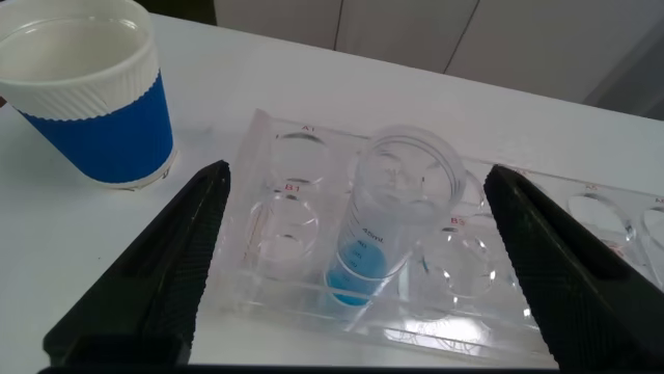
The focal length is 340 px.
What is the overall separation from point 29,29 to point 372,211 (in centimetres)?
19.3

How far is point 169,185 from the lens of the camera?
220 millimetres

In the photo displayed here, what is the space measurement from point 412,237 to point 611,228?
4.99 inches

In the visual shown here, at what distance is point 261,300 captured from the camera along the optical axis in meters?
0.19

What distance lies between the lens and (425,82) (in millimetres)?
314

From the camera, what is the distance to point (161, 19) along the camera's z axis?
1.059ft

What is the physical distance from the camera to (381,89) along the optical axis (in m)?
0.30

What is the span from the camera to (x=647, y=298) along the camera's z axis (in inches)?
2.69

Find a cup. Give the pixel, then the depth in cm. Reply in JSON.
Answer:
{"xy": [88, 92], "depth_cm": 14.6}

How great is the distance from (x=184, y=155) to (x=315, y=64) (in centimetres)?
14.8

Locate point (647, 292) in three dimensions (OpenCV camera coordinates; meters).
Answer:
(0.067, 0.022, 0.070)

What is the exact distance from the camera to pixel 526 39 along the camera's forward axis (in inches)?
36.30

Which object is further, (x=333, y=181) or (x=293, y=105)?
(x=293, y=105)

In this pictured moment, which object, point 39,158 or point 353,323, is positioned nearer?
point 353,323

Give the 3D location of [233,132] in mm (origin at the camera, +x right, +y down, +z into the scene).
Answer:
(-69, -40, 252)

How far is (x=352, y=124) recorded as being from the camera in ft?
0.90
